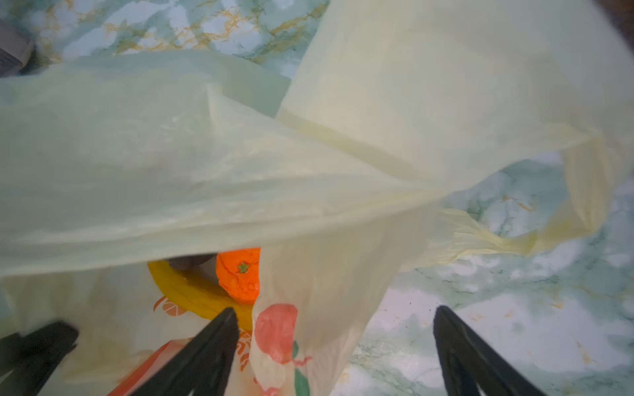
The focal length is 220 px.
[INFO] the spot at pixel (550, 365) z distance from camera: 18.5 cm
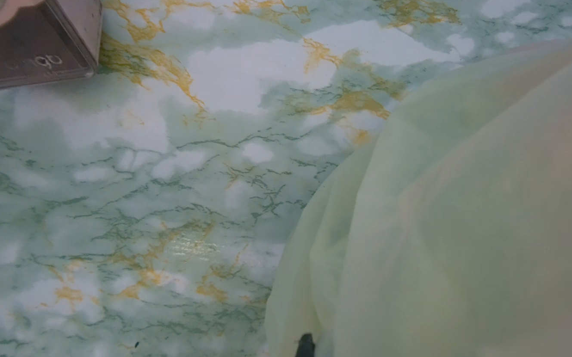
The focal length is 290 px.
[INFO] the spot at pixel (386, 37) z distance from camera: 19.7 cm
